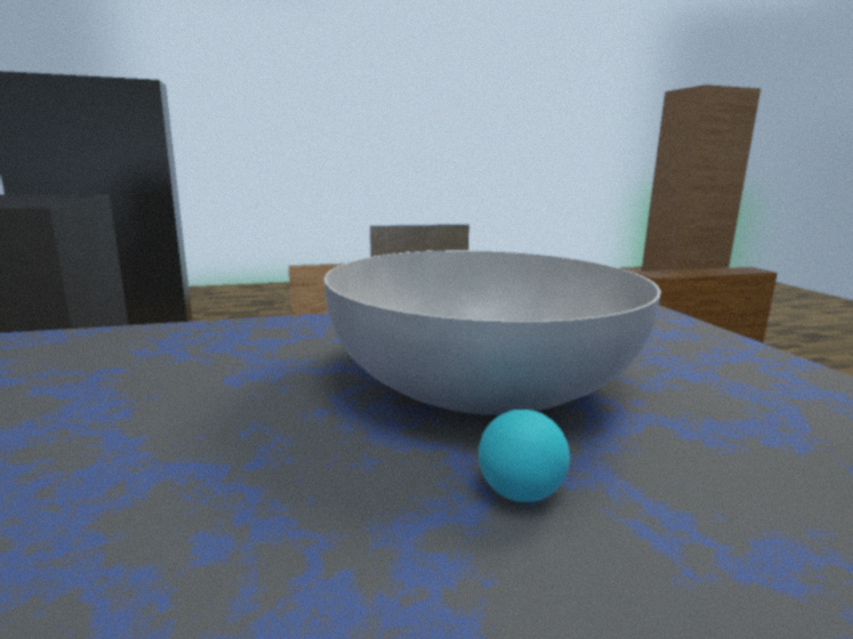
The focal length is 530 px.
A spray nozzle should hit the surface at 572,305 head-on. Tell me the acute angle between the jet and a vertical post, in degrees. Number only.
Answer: 64
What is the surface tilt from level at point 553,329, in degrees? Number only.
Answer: 89
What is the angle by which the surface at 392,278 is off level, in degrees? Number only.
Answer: 80
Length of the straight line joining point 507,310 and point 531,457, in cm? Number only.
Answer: 23
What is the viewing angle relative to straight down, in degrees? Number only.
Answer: 74
